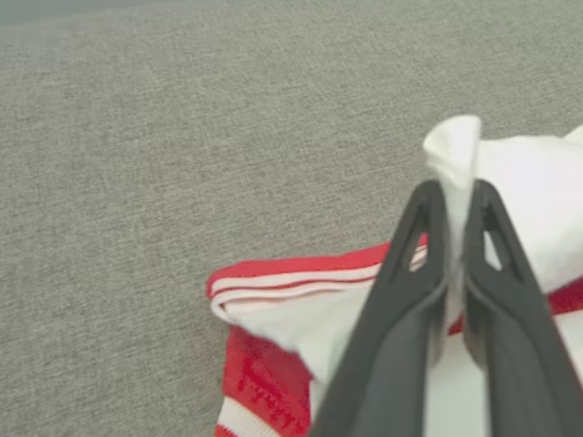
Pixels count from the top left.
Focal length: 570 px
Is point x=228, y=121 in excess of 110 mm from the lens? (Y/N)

Y

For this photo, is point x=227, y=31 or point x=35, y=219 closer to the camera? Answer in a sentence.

I'd say point x=35, y=219.

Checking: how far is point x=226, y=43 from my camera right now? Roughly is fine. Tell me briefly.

Depth: 298 mm.

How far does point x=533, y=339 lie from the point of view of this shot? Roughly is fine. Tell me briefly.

66 mm.

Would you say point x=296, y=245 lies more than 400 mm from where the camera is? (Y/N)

N

